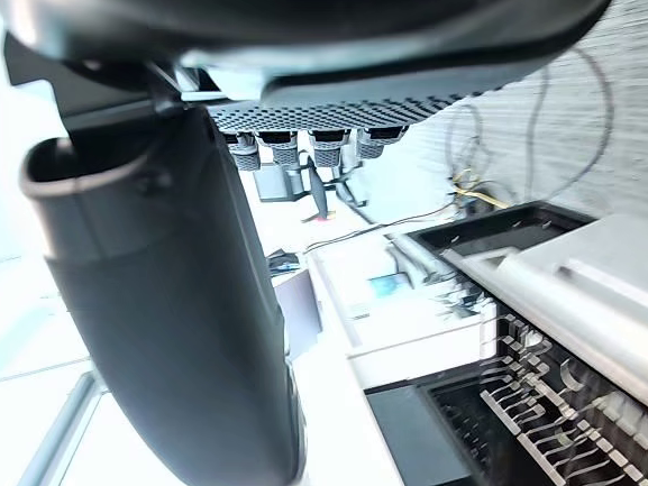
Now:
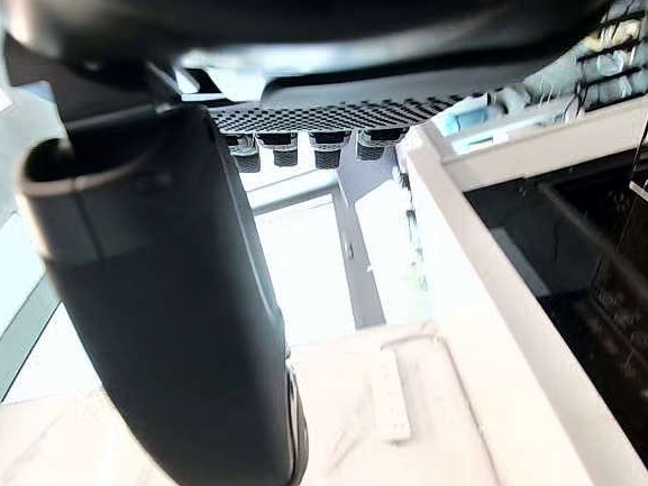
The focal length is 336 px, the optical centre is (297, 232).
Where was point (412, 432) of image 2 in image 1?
out of view
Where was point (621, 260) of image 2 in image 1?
[477, 468]
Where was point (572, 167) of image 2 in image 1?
[443, 371]
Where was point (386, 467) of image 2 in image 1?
out of view
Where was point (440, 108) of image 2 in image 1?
on the gripper
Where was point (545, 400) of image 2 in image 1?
out of view
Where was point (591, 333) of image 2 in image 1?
out of view
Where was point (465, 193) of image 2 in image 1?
[366, 389]
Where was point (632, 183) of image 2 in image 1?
[485, 392]
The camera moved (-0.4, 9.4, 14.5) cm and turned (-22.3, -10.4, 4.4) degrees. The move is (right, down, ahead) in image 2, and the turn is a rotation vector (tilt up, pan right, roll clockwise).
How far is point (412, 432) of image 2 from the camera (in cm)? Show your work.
In image 1: out of view, so can't triangulate
Estimated depth ≈ 82.4 cm
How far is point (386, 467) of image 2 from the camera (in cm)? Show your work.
In image 1: out of view, so can't triangulate
Estimated depth ≈ 79.2 cm
